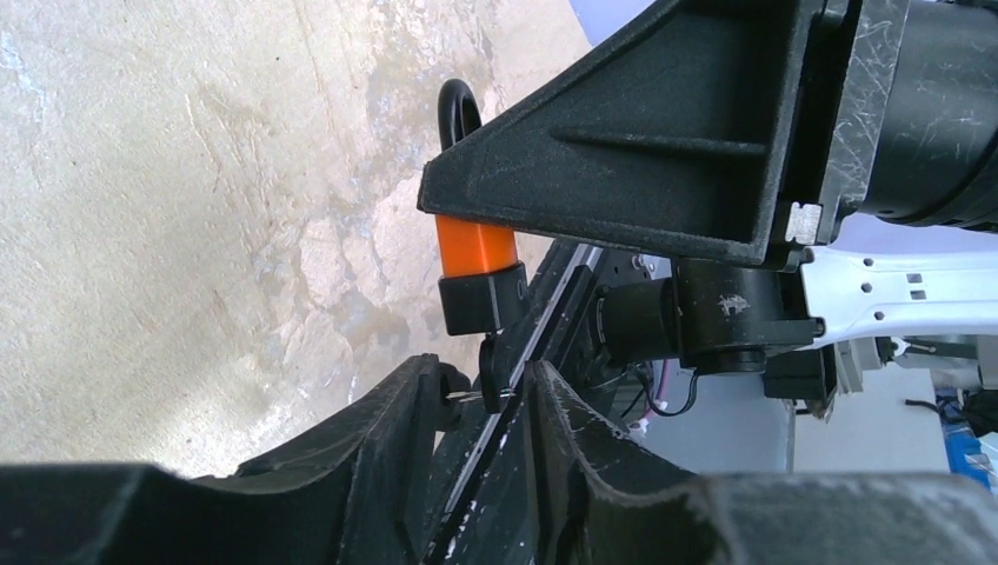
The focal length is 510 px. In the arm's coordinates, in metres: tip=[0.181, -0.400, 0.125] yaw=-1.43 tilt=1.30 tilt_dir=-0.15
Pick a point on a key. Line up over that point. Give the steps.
Key: pixel (494, 371)
Where the gripper would land: (294, 398)
Gap right in the picture ≈ -0.005 m, ignoring height (the point only appears right of the landing spot because of the viewpoint)
Gap up in the picture ≈ -0.002 m
Picture right, in the arm's axes = (cos(yaw), sin(yaw)) = (cos(-1.43), sin(-1.43)) = (0.140, -0.990)
Picture up, in the arm's axes = (-sin(yaw), cos(yaw)) = (0.990, 0.140)
Move = gap right × picture right + gap up × picture up = -0.005 × (0.140, -0.990) + (-0.002) × (0.990, 0.140) = (-0.003, 0.005) m
Goal = tip + move = (0.181, -0.400) + (-0.003, 0.005) = (0.178, -0.395) m
Distance to move = √((-0.003)² + 0.005²) = 0.006 m
Lined up before moving (within 0.02 m)? 0.006 < 0.02, so yes
